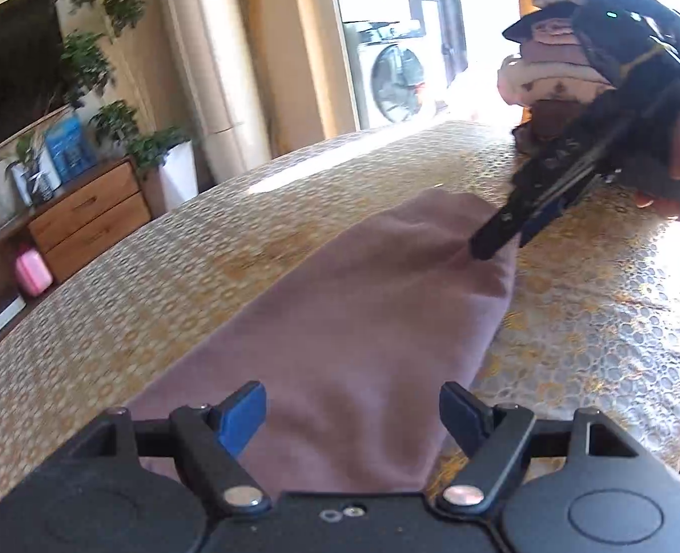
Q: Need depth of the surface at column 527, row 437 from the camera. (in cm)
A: 7.5 cm
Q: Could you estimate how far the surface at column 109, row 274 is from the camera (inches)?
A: 16.7 in
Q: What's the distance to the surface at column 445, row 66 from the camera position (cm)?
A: 218.9 cm
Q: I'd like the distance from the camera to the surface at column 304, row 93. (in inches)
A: 62.4 in
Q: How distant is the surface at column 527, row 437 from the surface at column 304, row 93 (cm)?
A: 176.0 cm
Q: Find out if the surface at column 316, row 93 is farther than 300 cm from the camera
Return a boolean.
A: false
